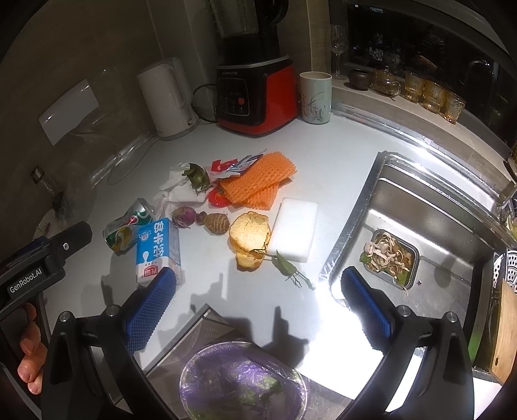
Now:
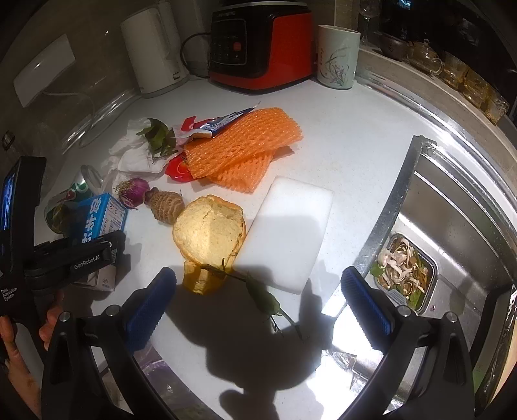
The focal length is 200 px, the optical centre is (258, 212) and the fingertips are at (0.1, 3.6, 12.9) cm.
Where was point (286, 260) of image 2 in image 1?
[295, 244]
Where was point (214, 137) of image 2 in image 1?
[241, 176]
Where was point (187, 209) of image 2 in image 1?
[236, 221]
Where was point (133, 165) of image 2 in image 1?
[183, 197]
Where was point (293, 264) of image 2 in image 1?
[299, 246]
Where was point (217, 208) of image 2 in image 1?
[253, 219]
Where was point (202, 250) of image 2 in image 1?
[246, 245]
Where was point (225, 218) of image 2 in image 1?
[258, 225]
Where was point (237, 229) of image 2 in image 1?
[266, 230]
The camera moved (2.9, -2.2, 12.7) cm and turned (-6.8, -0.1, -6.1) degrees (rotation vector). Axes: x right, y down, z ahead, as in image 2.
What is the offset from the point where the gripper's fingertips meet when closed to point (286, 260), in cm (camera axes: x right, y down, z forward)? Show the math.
Same point in image 1: (295, 244)
Lens distortion: small
Corrected for the turn = (295, 244) rotated by (6.8, 0.1, 6.1) degrees = (293, 224)
Parallax in y = 224 − 260 = -36 px
Pixels from centre = 224 − 212 = 12 px
Depth = (focal length × move down − pixels from centre × move ahead) ÷ parallax = (200 × (-2.2) − 12 × 12.7) ÷ (-36) = (-440 − 152.4) ÷ (-36) = -592.4 ÷ (-36) = 16.5 cm
Right of the camera = (x − centre x) × depth ÷ focal length = (286 − 258) × 16.5 ÷ 200 = 2.3 cm
Down from the camera = (y − centre y) × depth ÷ focal length = (260 − 212) × 16.5 ÷ 200 = 4.0 cm
Offset = (right, down, depth) − fingertips = (2.3, 4.0, 16.5) − (0.1, 3.6, 12.9) = (2.2, 0.4, 3.6) cm
Between the fingers? no
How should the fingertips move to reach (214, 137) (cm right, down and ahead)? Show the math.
Same point in image 1: (241, 176)
Lens distortion: too large to triangulate
Depth by eye ≈ 20.7 cm
Right of the camera ≈ -4.9 cm
Down from the camera ≈ -8.4 cm
Offset = (right, down, depth) − fingertips = (-4.9, -8.4, 20.7) − (0.1, 3.6, 12.9) = (-5.0, -12.0, 7.8) cm
Between the fingers? no
